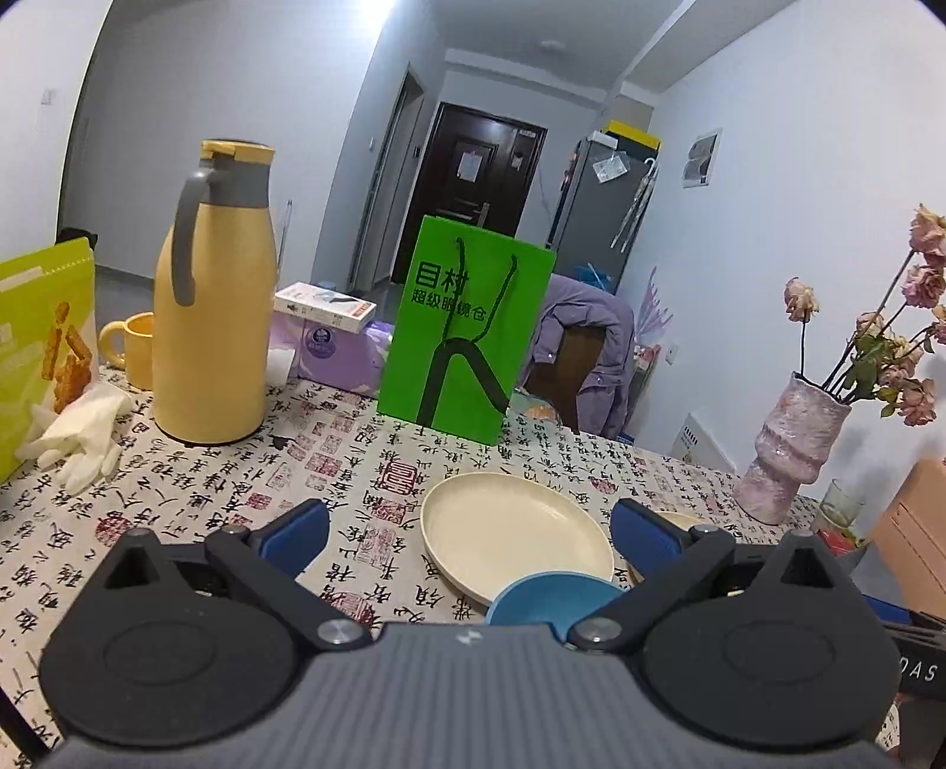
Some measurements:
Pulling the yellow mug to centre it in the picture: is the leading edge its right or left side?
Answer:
right
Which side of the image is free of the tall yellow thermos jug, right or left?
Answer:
right
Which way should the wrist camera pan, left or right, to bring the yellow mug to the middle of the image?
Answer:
left
